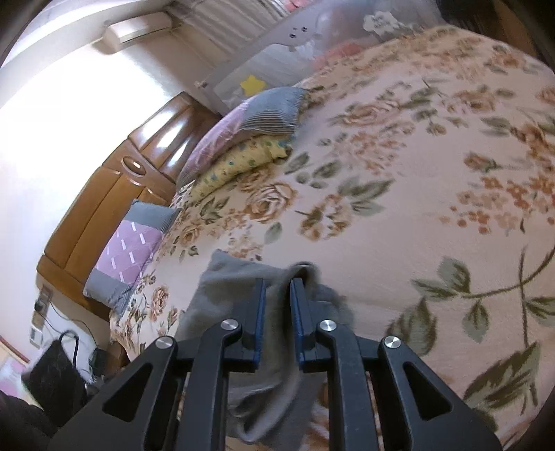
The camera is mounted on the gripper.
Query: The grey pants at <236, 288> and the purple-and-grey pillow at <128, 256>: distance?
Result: 0.853 m
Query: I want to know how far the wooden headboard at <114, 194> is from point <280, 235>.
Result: 1.132 m
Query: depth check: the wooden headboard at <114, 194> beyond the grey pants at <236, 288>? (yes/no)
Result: yes
